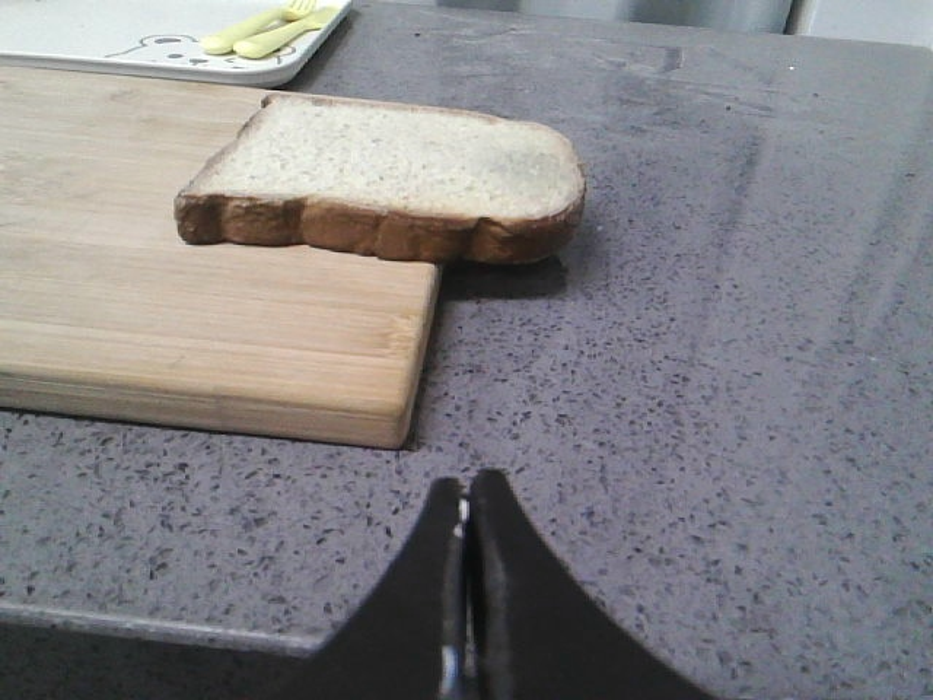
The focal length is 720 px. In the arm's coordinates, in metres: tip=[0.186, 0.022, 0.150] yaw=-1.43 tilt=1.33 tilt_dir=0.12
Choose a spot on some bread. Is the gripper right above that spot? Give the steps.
Bread: at (389, 181)
Going straight down, the gripper lands at: (472, 690)
Error right in the image ≈ -0.028 m
Error up in the image ≈ 0.167 m
Image right, in the arm's axes = (cos(yaw), sin(yaw)) = (cos(-1.43), sin(-1.43)) = (0.140, -0.990)
Image up, in the arm's axes = (-sin(yaw), cos(yaw)) = (0.990, 0.140)
Move = error right * image right + error up * image up = -0.028 * (0.140, -0.990) + 0.167 * (0.990, 0.140) = (0.161, 0.051) m
New position = tip + move = (0.186, 0.022) + (0.161, 0.051) = (0.347, 0.073) m
Length of the move = sqrt(0.161^2 + 0.051^2) = 0.169 m
Lined up (within 0.02 m)? 0.169 >= 0.02, so no
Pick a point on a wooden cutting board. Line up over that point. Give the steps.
Wooden cutting board: at (131, 324)
Going straight down, the gripper lands at: (472, 690)
Error right in the image ≈ -0.097 m
Error up in the image ≈ 0.094 m
Image right, in the arm's axes = (cos(yaw), sin(yaw)) = (cos(-1.43), sin(-1.43)) = (0.140, -0.990)
Image up, in the arm's axes = (-sin(yaw), cos(yaw)) = (0.990, 0.140)
Move = error right * image right + error up * image up = -0.097 * (0.140, -0.990) + 0.094 * (0.990, 0.140) = (0.079, 0.109) m
New position = tip + move = (0.186, 0.022) + (0.079, 0.109) = (0.265, 0.131) m
Length of the move = sqrt(0.079^2 + 0.109^2) = 0.135 m
Lined up to begin with (within 0.02 m)? 0.135 >= 0.02, so no
